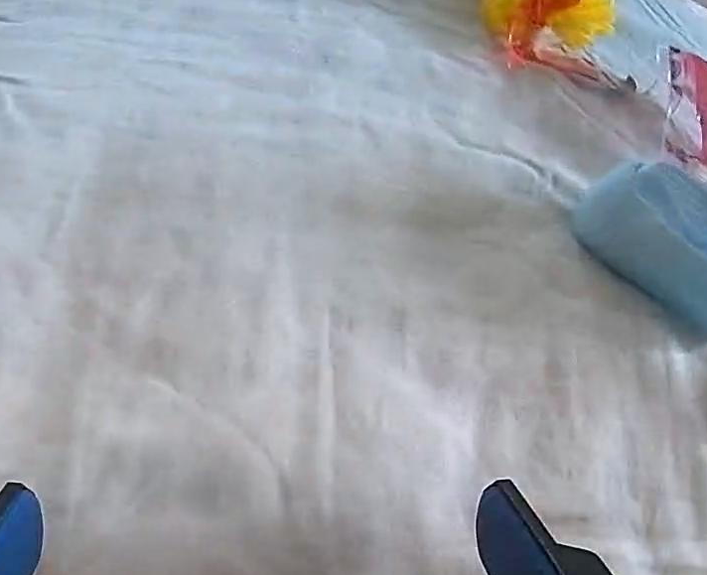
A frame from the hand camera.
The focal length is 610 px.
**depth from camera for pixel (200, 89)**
About 0.176 meters from the camera.

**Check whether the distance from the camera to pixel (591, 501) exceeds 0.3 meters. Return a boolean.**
False

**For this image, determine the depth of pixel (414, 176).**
That's 0.181 meters.

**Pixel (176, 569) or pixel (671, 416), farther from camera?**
Pixel (671, 416) is more distant.

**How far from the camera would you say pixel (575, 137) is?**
About 0.216 meters from the camera.

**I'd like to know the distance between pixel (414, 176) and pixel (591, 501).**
~0.104 meters

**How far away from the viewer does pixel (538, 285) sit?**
Close to 0.174 meters.

